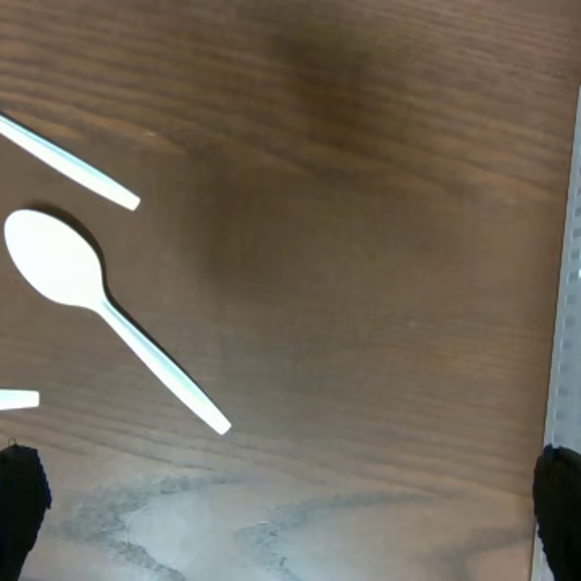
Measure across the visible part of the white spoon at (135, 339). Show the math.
Actual size ≈ 17.3 cm
Endpoints: (10, 215), (225, 429)
Apparent size = √((225 − 10)² + (429 − 215)²) = 303 px
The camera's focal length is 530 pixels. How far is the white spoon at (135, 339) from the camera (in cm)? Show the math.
Depth = focal length × actual size / apparent size = 530 × 17.3 / 303 = 30.3 cm
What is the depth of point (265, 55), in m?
0.325
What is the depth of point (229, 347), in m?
0.305
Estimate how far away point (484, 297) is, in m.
0.320
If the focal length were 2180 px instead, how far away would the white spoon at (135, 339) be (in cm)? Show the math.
Depth = focal length × actual size / apparent size = 2180 × 17.3 / 303 = 124.5 cm
